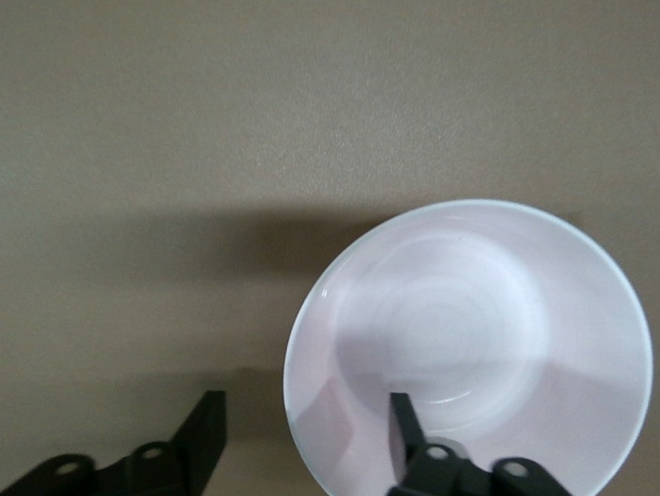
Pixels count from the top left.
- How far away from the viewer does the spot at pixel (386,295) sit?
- 6.8 inches.
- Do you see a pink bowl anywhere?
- Yep.
